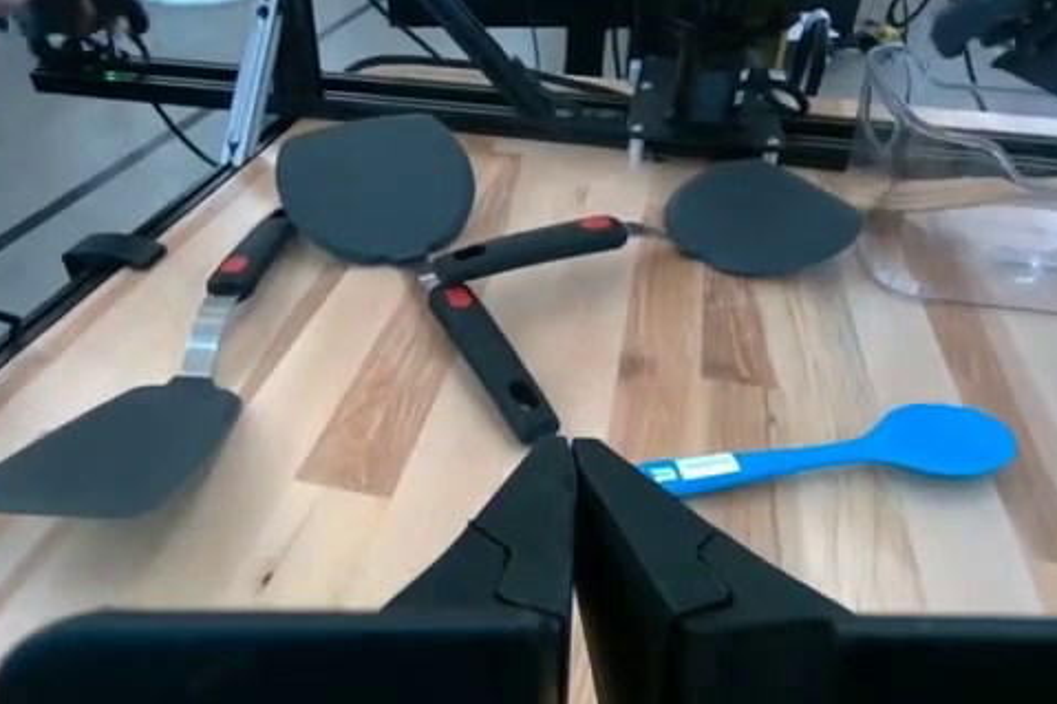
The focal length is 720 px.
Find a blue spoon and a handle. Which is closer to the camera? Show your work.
Blue spoon: at (947, 442), depth ≈ 32.5 cm
Handle: at (588, 235), depth ≈ 41.7 cm
Comparison: 32.5 < 41.7
Closer: blue spoon
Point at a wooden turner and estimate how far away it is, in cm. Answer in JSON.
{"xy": [923, 195], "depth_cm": 44.3}
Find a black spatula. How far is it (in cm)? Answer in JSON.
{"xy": [102, 471], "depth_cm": 27.8}
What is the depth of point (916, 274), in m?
0.46
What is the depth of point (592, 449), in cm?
9.6
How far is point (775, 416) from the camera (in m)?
0.36
